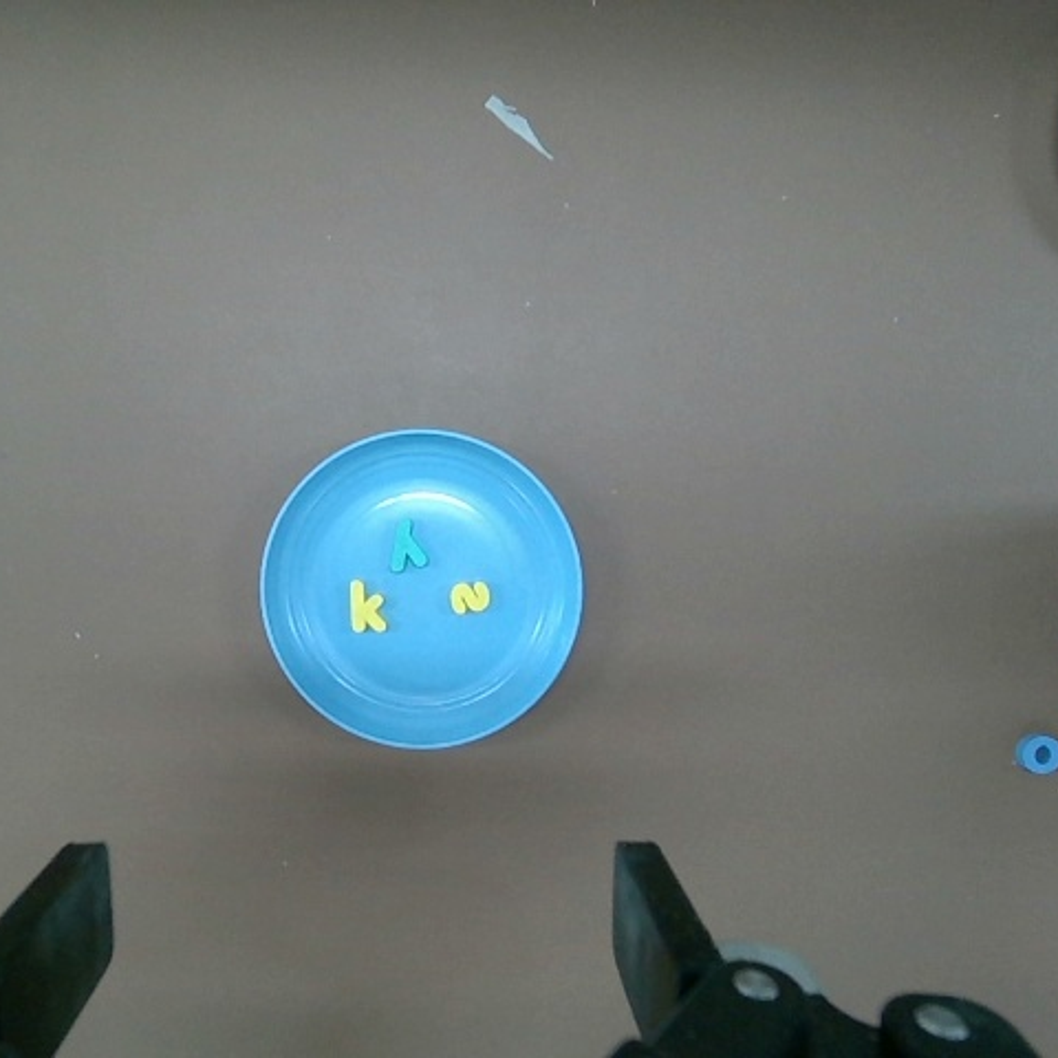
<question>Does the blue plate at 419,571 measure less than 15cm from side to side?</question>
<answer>Nope.</answer>
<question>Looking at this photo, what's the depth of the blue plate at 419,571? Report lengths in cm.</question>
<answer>~54.3cm.</answer>
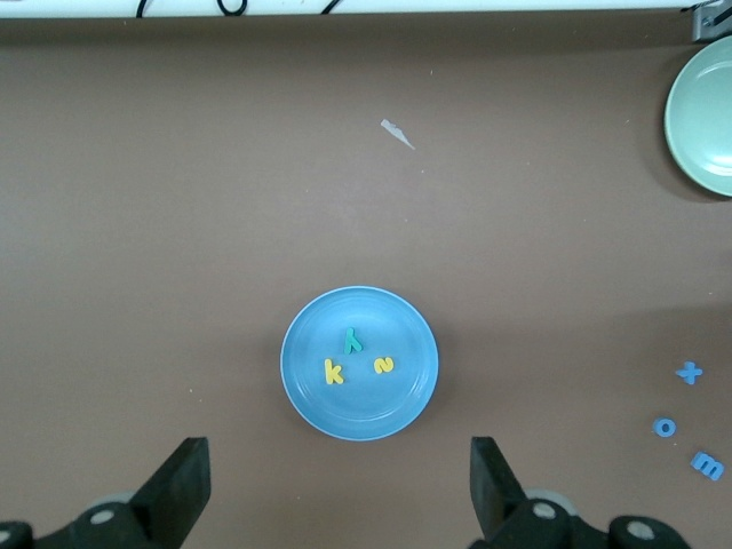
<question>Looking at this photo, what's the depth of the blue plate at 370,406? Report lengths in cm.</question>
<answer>~57.5cm.</answer>
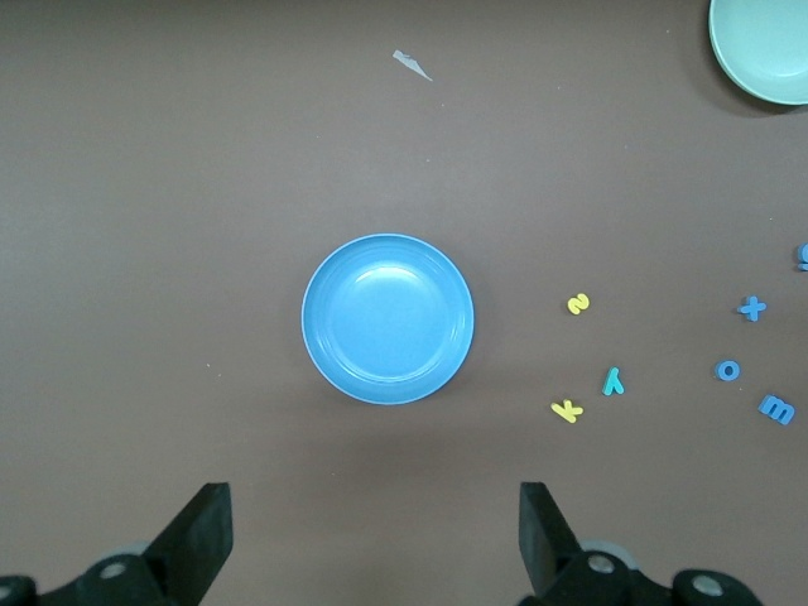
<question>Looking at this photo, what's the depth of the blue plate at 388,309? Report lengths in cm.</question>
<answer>~57.9cm.</answer>
